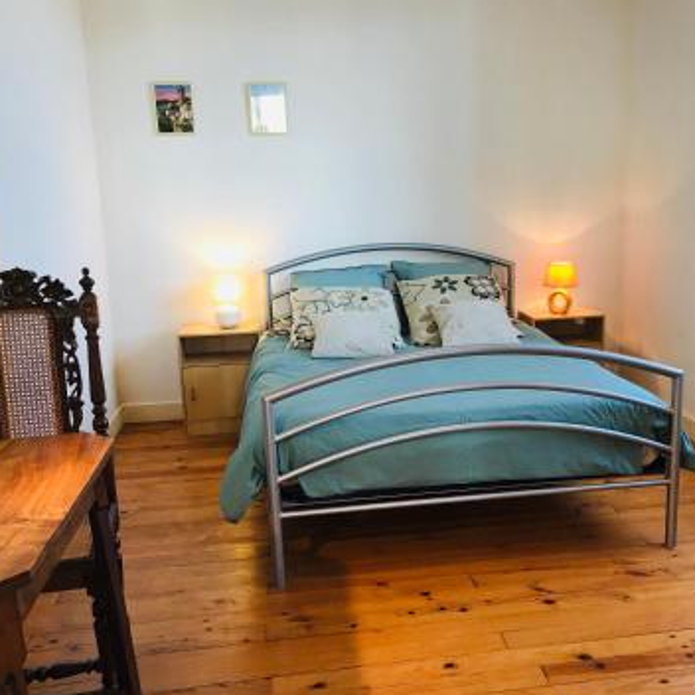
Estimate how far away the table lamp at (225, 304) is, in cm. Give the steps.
Edges: (226, 272), (227, 329)
Real span ≈ 31.7 cm
Span in the image = √((227 - 226)² + (329 - 272)²) = 57 px
Focal length ≈ 750 px
Distance from the camera = focal length × real span / span in the image = 750 × 31.7 / 57 = 417.1 cm
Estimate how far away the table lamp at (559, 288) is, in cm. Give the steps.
Edges: (561, 260), (561, 316)
Real span ≈ 32.1 cm
Span in the image = 316 - 260 = 56 px
Distance from the camera = focal length × real span / span in the image = 750 × 32.1 / 56 = 429.9 cm
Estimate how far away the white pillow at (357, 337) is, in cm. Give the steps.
Edges: (314, 337), (393, 337)
Real span ≈ 37.6 cm
Span in the image = 393 - 314 = 79 px
Distance from the camera = focal length × real span / span in the image = 750 × 37.6 / 79 = 357.0 cm
